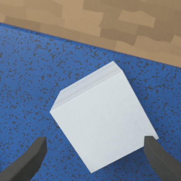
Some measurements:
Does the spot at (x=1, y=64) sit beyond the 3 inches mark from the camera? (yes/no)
yes
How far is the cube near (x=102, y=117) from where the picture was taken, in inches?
It's about 5.8 inches away.
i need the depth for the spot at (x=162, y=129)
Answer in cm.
Looks like 21.4 centimetres.
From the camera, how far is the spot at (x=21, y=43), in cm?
Depth: 19.1 centimetres.
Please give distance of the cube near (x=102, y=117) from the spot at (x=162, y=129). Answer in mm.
They're about 97 millimetres apart.
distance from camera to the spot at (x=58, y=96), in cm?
18.4 centimetres.
